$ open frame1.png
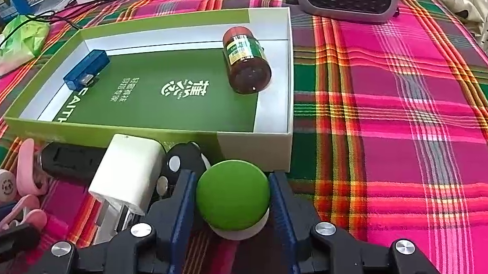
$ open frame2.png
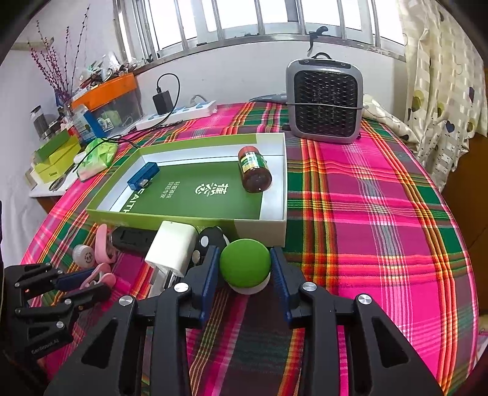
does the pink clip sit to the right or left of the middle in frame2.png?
left

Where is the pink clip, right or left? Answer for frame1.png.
left

